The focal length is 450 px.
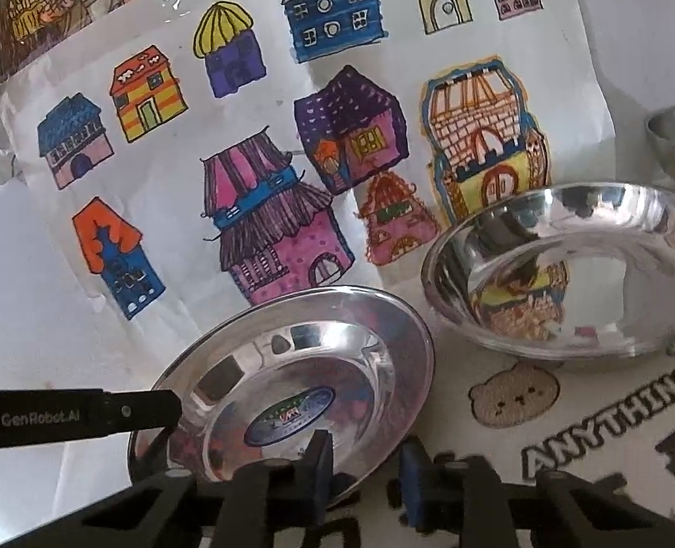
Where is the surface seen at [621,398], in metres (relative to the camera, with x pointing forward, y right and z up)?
(0.151, 0.114, -0.047)

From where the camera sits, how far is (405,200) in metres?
0.279

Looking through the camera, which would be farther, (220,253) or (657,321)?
(220,253)

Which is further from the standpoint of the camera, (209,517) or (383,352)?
(383,352)

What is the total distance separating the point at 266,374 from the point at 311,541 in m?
0.088

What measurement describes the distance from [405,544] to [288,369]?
105mm

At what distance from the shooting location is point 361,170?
0.884 feet

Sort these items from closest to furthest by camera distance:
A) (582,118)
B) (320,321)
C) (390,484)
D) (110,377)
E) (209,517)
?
(209,517) < (390,484) < (320,321) < (582,118) < (110,377)

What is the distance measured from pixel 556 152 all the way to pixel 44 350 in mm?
392

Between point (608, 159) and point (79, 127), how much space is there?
1.151 ft

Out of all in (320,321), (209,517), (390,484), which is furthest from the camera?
(320,321)

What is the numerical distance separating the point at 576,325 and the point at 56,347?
335mm

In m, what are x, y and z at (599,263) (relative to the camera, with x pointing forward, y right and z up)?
(0.214, 0.140, 0.009)

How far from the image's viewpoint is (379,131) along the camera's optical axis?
26.4cm

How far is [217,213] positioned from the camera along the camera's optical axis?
0.269 metres

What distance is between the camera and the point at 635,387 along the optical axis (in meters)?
0.152

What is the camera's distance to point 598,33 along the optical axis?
9.91 inches

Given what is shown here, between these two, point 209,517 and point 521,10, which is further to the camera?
point 521,10

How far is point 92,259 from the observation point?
0.268 meters

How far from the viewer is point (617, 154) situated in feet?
0.923

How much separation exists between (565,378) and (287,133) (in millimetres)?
197

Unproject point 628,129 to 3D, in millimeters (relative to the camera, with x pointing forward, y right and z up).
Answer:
(278, 214, 118)

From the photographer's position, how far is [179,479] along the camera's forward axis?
8.2 cm
